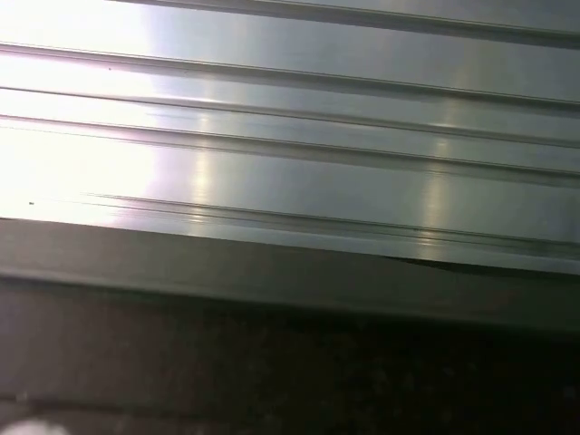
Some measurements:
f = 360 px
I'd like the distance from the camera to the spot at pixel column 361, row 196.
About 206 mm.
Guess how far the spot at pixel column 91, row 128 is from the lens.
I'd say 203 mm.
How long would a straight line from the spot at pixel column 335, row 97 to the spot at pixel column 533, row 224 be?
Roughly 138 mm.
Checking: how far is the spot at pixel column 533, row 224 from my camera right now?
The camera is 210 mm from the spot at pixel column 533, row 224.
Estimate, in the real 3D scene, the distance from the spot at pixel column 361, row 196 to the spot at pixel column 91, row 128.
Roughly 158 mm in a straight line.
